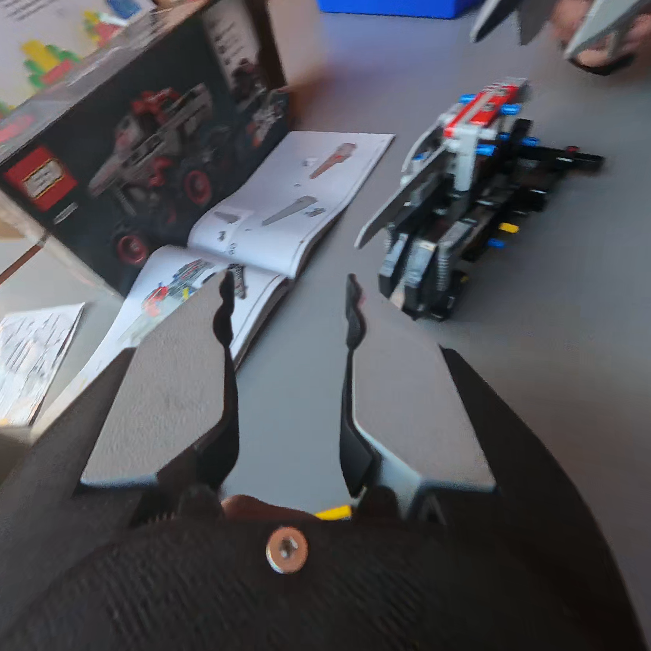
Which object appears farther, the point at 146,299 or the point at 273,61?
the point at 273,61

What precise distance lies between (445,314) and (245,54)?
0.295 metres

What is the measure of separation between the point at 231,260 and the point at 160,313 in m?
0.072

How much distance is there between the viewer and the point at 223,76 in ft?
0.953

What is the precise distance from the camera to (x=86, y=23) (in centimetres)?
31.1

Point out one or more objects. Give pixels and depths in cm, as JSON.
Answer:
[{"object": "part-built truck chassis", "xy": [460, 202], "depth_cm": 19.7}, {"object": "grey table", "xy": [549, 341], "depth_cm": 20.9}, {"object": "sticker sheet", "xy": [16, 364], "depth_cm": 29.3}]

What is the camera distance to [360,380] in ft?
0.279

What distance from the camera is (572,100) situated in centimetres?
30.7

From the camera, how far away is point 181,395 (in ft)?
0.252

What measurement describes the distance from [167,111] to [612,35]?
0.976 ft

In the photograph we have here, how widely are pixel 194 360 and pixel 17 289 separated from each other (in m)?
0.416

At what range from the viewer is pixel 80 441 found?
0.215ft

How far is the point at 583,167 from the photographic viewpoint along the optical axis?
0.832ft

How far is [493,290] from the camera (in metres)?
0.233

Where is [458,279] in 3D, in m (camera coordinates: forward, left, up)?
(0.215, -0.078, 0.028)

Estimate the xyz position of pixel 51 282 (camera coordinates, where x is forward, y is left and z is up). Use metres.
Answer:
(0.348, 0.300, 0.048)

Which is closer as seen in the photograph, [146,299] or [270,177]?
[146,299]

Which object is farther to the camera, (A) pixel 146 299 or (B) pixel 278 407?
(A) pixel 146 299
